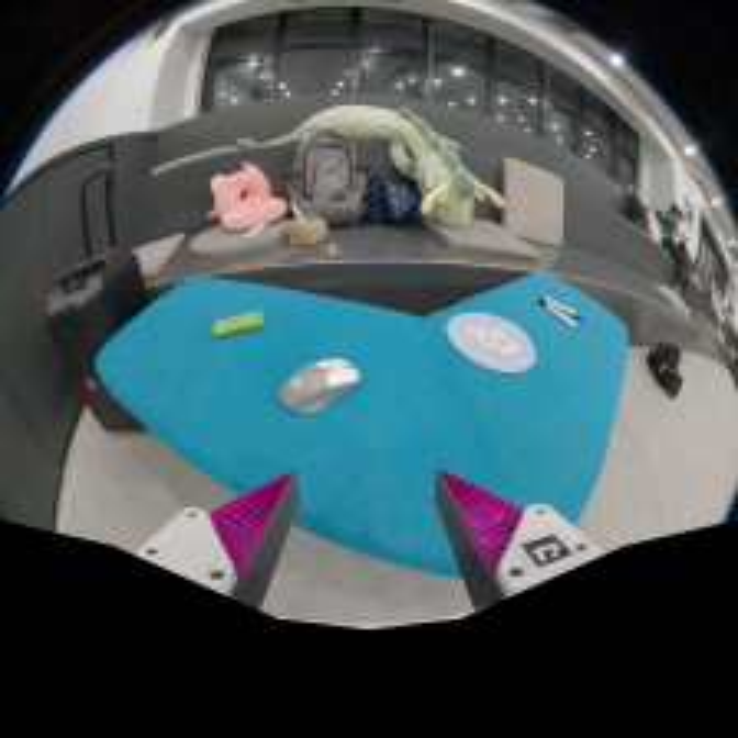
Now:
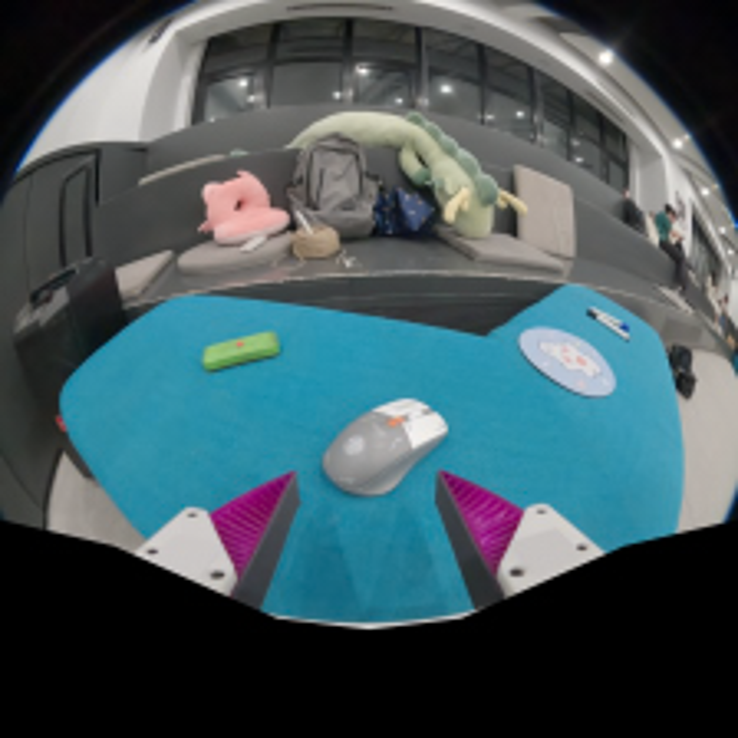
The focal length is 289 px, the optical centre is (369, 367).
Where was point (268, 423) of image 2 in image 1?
[251, 371]
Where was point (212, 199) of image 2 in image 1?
[219, 190]
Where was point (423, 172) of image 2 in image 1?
[410, 165]
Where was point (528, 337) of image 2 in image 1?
[459, 320]
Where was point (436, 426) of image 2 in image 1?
[350, 376]
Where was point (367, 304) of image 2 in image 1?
[344, 286]
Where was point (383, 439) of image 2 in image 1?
[311, 380]
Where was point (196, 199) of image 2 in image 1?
[205, 188]
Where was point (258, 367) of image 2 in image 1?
[249, 336]
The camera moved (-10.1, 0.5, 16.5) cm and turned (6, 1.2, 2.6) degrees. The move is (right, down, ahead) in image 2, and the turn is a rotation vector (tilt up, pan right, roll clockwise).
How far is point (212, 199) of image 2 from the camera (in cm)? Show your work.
Same point in image 1: (219, 190)
Lens distortion: too large to triangulate
Estimated depth ≈ 78.5 cm
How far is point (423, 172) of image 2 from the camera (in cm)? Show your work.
Same point in image 1: (410, 165)
Lens distortion: too large to triangulate
Estimated depth ≈ 96.0 cm
